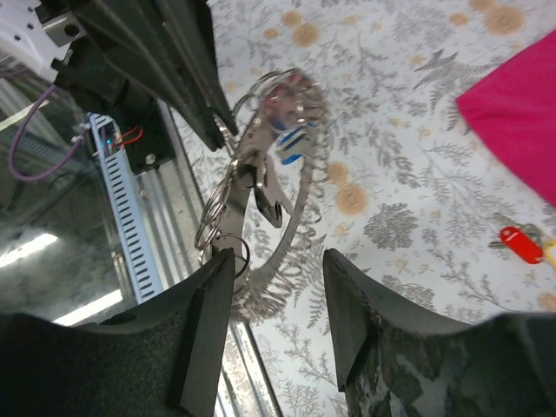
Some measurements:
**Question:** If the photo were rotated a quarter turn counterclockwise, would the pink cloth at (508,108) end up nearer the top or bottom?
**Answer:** top

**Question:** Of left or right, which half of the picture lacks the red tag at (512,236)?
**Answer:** left

